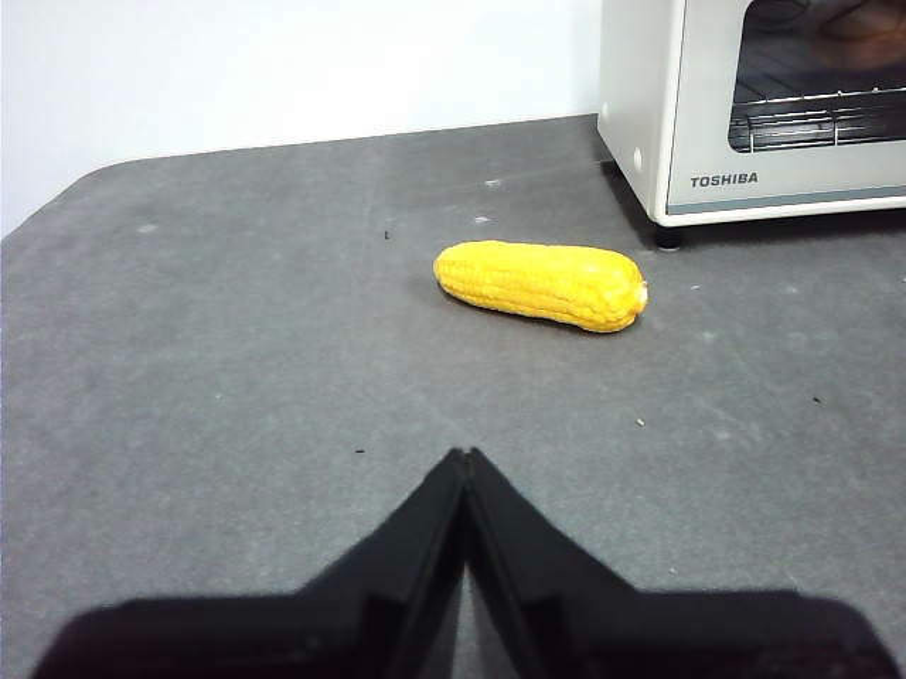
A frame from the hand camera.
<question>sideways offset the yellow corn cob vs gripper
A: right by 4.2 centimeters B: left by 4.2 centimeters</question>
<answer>A</answer>
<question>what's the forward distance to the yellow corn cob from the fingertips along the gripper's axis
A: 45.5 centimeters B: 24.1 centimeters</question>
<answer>B</answer>
